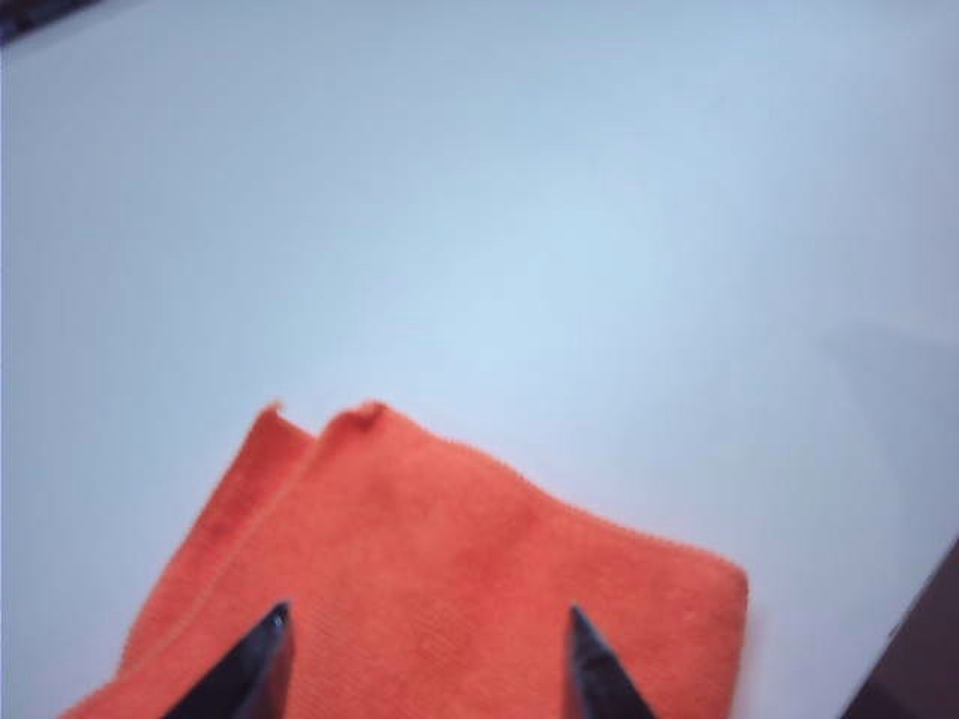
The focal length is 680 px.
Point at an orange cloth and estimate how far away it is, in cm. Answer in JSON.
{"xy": [430, 572], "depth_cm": 21.8}
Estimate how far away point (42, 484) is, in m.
0.260
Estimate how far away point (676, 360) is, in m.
0.277
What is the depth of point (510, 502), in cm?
22.8
